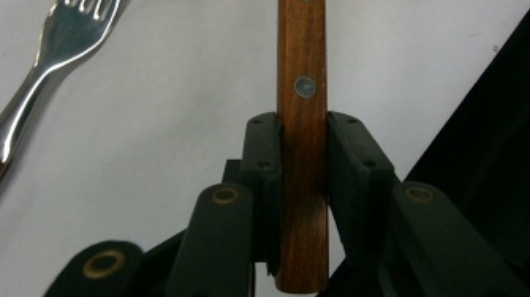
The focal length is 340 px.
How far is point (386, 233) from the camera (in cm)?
6.8
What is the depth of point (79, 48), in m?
0.139
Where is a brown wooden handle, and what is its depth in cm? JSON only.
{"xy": [302, 89], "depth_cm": 8.7}
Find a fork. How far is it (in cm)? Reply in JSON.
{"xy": [81, 18], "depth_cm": 14.0}
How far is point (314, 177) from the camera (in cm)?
8.8
